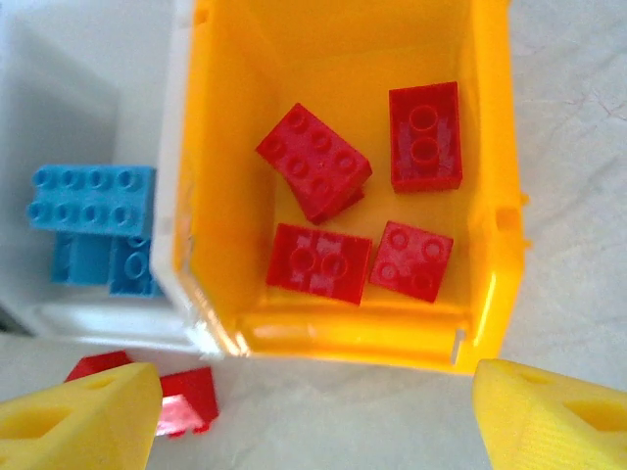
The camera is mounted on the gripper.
Teleop check — nudging the hand 6 cm forward, would it still be short of the white container at (78, 318)?
A: Yes
B: No
Answer: A
Lateral offset direction of the yellow container at (490, 196) relative to the TCP: left or right?
A: left
B: right
Answer: B
Along the approach vector, what's the offset from the TCP to the yellow container at (490, 196)?
A: 1.3 cm
B: 3.1 cm
C: 4.7 cm
D: 2.0 cm
Answer: C
Should the end effector go left or right so it's aligned with the white container at (78, 318)?
A: left
B: right
Answer: A
